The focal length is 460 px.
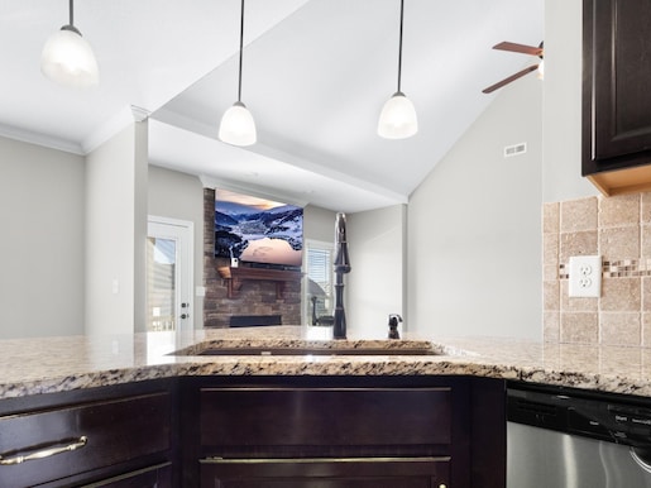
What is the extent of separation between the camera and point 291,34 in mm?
3389

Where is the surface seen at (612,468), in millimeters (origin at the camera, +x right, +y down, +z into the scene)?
(498, 389, 774)

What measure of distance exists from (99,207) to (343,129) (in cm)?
230

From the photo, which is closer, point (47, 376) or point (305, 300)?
point (47, 376)

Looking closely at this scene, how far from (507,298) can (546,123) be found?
3978mm

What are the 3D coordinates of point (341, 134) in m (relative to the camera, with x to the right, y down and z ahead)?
(0.17, -1.11, 4.69)

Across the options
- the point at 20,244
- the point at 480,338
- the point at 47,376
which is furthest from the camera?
the point at 20,244

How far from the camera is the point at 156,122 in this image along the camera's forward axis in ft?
11.7

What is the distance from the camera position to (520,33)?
449 cm

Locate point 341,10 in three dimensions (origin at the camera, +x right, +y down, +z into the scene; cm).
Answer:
(12, -167, 331)

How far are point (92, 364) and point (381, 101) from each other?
157 inches

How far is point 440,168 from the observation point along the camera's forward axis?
230 inches

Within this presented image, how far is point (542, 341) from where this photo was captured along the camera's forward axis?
52.6 inches

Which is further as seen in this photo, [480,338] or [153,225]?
[153,225]

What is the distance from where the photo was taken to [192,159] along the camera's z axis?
4.52 metres

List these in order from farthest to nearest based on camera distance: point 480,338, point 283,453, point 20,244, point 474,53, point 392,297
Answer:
point 392,297 → point 474,53 → point 20,244 → point 480,338 → point 283,453

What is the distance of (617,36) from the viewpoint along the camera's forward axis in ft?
3.29

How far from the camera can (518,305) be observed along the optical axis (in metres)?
4.95

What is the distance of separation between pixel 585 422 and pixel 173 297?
450 cm

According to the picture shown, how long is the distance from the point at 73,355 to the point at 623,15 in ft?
4.75

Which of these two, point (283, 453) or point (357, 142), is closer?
point (283, 453)

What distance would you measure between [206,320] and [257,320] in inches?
26.2

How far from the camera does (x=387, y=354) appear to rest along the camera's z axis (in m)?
1.42
